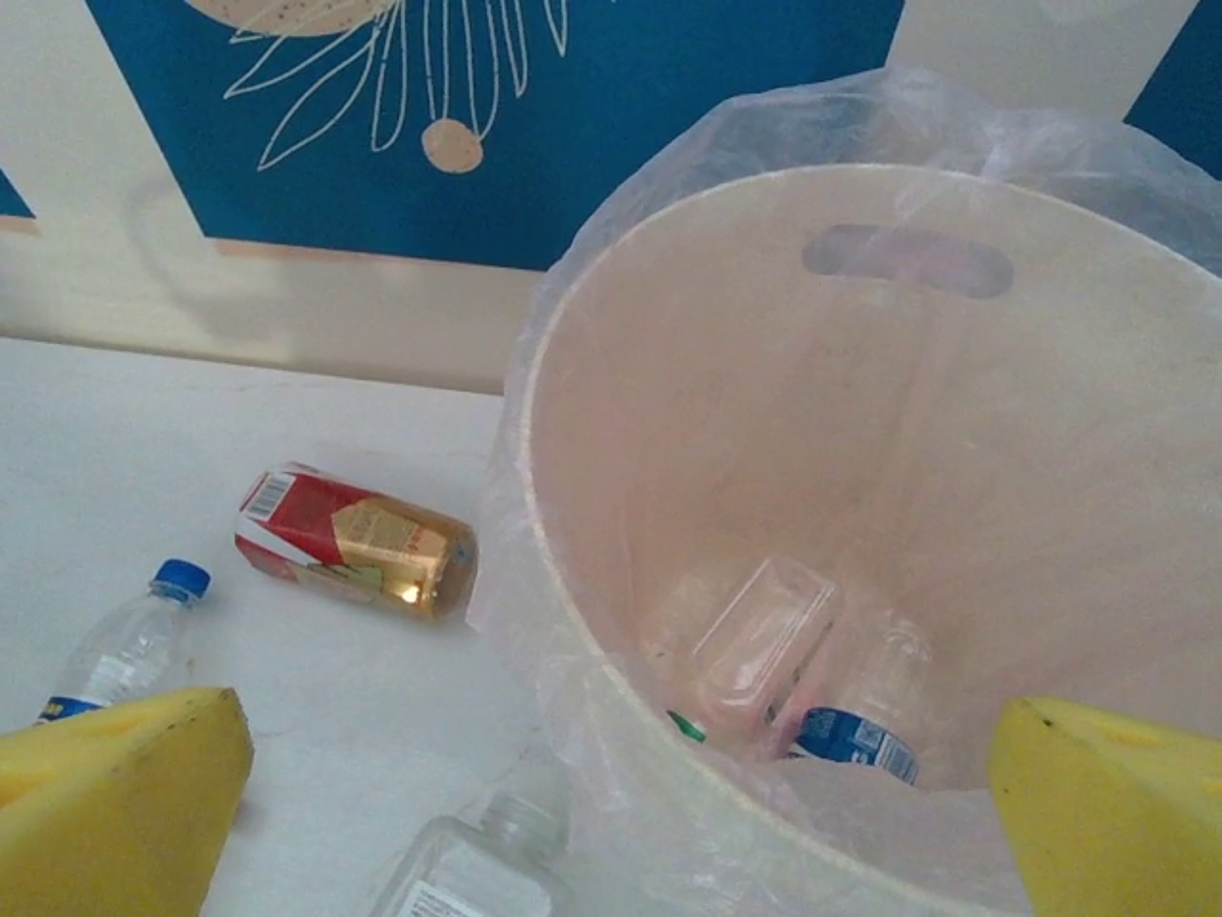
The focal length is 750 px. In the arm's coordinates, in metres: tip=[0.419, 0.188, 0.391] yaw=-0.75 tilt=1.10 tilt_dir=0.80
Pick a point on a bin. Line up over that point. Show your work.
Bin: pixel (764, 383)
Where the gripper would land: below the picture
Error right in the picture ≈ 0.081 m
Error up in the picture ≈ 0.224 m
Picture right, in the arm's axes = (cos(yaw), sin(yaw)) = (cos(-0.75), sin(-0.75)) = (0.732, -0.682)
Picture up, in the arm's axes = (-sin(yaw), cos(yaw)) = (0.682, 0.732)
Move = error right * picture right + error up * picture up = 0.081 * (0.732, -0.682) + 0.224 * (0.682, 0.732) = (0.212, 0.109) m
New position = tip + move = (0.419, 0.188) + (0.212, 0.109) = (0.631, 0.297) m
Length of the move = sqrt(0.212^2 + 0.109^2) = 0.238 m
Lined up before the move (within 0.02 m)? 0.238 >= 0.02, so no
